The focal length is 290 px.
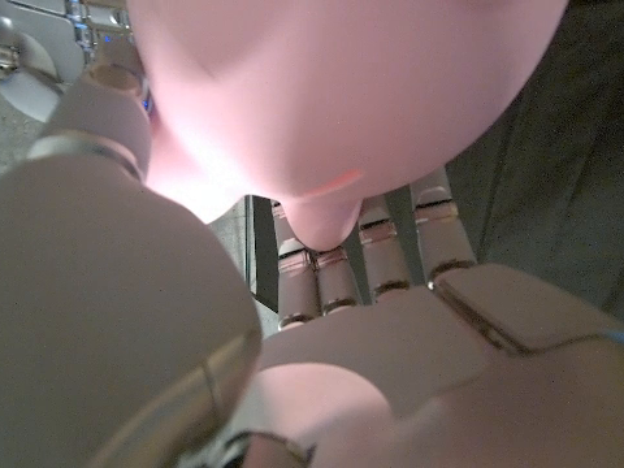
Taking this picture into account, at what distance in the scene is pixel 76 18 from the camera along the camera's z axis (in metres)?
0.303

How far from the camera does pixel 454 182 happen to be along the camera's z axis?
594 millimetres

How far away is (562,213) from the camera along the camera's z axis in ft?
1.613

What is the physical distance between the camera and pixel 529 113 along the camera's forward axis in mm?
497

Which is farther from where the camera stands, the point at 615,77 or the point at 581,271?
the point at 581,271

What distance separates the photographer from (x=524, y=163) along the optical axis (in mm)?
513

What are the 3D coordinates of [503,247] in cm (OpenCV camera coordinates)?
(35.6, 2.4, 55.6)

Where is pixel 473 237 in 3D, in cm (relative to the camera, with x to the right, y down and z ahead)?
(31.9, 0.7, 58.8)

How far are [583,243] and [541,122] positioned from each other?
0.190 m

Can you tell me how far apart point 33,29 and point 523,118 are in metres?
0.673

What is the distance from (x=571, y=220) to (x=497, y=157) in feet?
0.476

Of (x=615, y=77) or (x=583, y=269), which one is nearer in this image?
(x=615, y=77)

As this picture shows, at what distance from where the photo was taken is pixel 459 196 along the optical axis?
0.591 meters

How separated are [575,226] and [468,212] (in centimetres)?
15.5

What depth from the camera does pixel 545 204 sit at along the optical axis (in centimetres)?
50.4

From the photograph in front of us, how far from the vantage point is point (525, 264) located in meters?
0.537

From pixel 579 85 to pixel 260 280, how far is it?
100.4cm

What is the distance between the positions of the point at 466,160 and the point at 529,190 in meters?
0.114

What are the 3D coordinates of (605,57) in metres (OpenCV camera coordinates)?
(0.411, -0.227, 0.432)

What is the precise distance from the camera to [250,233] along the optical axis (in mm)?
1139
